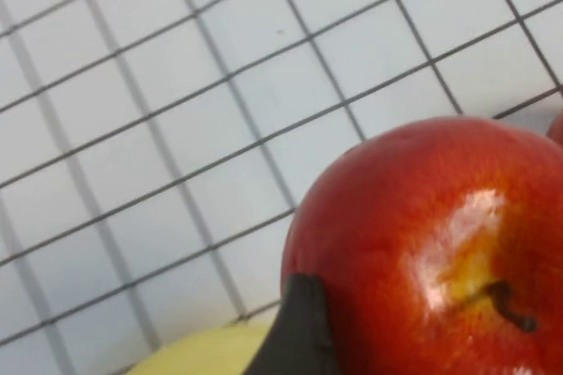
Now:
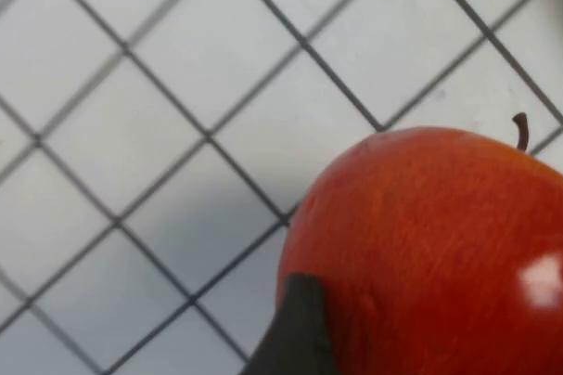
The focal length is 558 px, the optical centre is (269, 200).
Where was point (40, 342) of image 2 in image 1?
[266, 182]
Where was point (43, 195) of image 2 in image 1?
[306, 78]
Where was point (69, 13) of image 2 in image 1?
out of view
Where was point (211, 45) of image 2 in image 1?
[460, 4]
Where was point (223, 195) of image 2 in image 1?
[437, 107]
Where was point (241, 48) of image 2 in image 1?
[482, 10]
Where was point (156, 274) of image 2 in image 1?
hidden
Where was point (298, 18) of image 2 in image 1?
[527, 0]
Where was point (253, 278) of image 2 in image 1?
hidden
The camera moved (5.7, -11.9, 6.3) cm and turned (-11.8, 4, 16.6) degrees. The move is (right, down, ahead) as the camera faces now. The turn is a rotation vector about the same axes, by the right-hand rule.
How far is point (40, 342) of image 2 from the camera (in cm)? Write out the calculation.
In image 1: (266, 182)
Lens distortion: small
With the camera's turn undone = (266, 182) rotated by (11.8, -4, -16.6) degrees = (205, 73)
Disparity in y = 73 − 342 = -269 px
Pixels from centre = 73 − 200 = -127 px
Depth = (focal length × move down − pixels from centre × move ahead) ÷ disparity = (558 × (-11.9) − (-127) × 6.3) ÷ (-269) = (-6640.2 − (-800.1)) ÷ (-269) = -5840.1 ÷ (-269) = 21.7 cm
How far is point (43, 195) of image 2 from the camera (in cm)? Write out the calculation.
In image 1: (306, 78)
Lens distortion: small
With the camera's turn undone = (306, 78) rotated by (11.8, -4, -16.6) degrees = (212, -49)
Disparity in y = -49 − 195 = -244 px
Pixels from centre = -49 − 200 = -249 px
Depth = (focal length × move down − pixels from centre × move ahead) ÷ disparity = (558 × (-11.9) − (-249) × 6.3) ÷ (-244) = (-6640.2 − (-1568.7)) ÷ (-244) = -5071.5 ÷ (-244) = 20.8 cm
